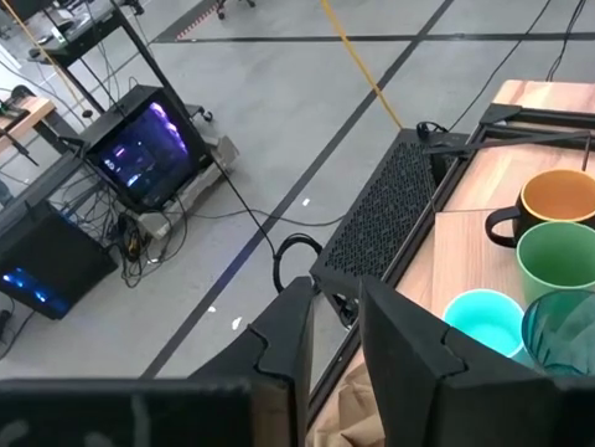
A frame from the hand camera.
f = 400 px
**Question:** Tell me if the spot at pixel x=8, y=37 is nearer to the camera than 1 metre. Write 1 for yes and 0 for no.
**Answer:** 0

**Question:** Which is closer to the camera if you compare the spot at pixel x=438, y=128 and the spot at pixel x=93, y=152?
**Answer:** the spot at pixel x=438, y=128

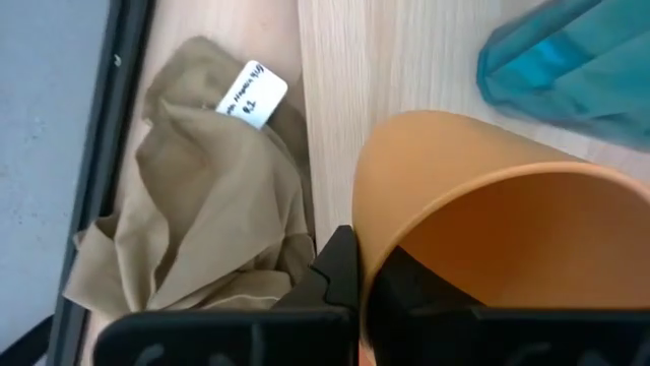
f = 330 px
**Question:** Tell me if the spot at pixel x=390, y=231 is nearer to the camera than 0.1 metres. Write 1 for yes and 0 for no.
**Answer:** 1

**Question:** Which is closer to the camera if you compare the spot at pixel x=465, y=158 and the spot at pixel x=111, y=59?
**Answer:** the spot at pixel x=465, y=158

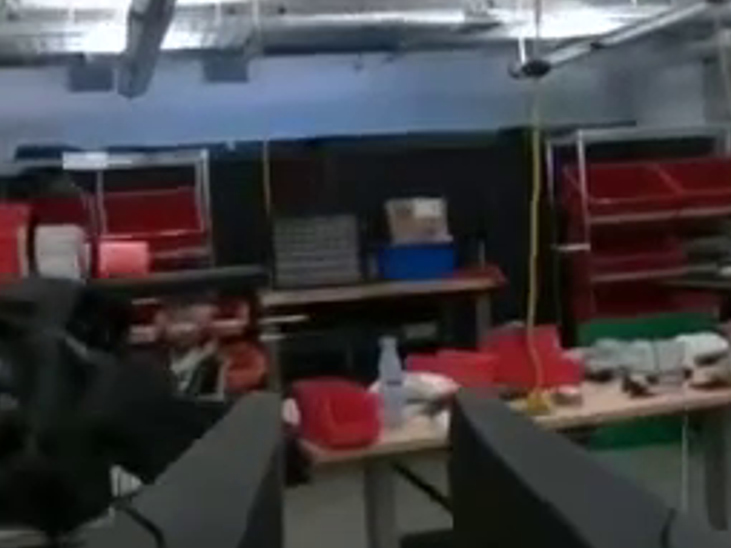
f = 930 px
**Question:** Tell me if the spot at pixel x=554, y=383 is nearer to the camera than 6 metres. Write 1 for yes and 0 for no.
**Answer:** 1

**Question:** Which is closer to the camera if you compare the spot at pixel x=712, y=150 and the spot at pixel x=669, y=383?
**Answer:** the spot at pixel x=669, y=383

